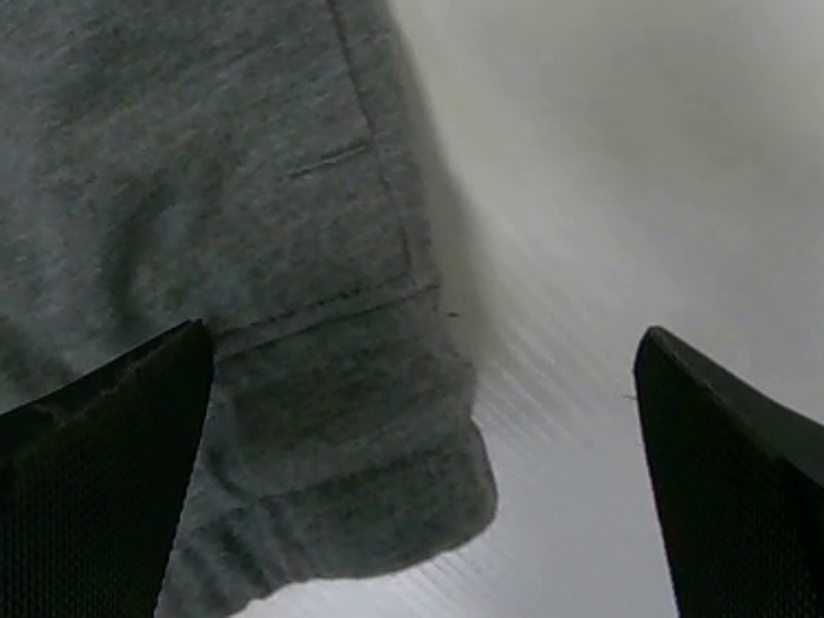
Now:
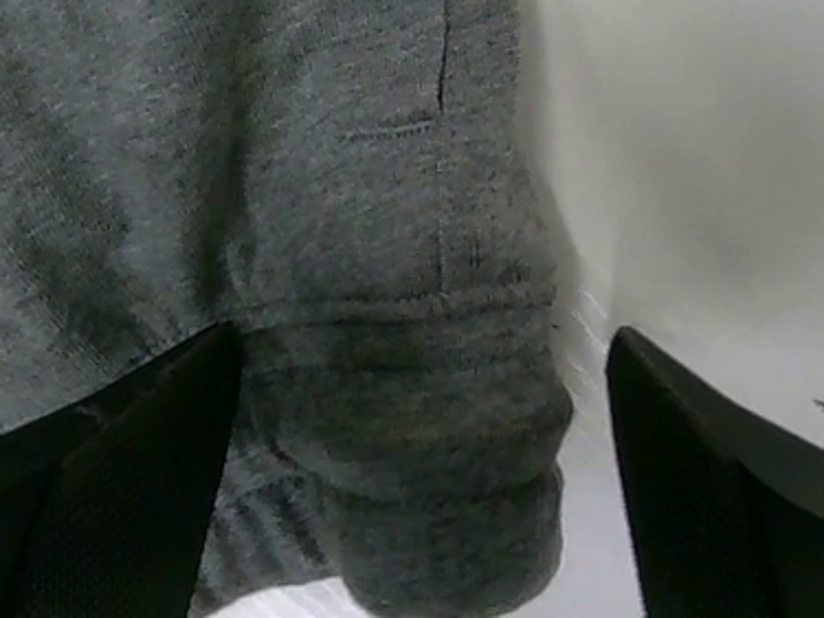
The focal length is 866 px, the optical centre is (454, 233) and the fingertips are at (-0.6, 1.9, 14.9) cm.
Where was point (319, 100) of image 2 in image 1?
[251, 152]
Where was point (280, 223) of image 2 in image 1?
[233, 257]
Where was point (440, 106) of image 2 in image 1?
[371, 133]
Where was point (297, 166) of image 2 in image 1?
[237, 210]
